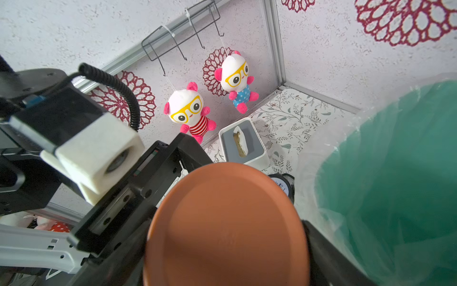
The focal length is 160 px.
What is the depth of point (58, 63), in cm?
41.8
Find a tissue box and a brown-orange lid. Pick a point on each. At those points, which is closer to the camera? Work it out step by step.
Tissue box: at (256, 159), depth ≈ 44.9 cm
Brown-orange lid: at (226, 234), depth ≈ 8.0 cm
Depths: 8.0 < 44.9
Closer: brown-orange lid
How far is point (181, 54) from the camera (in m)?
0.53
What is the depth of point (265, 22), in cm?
59.7
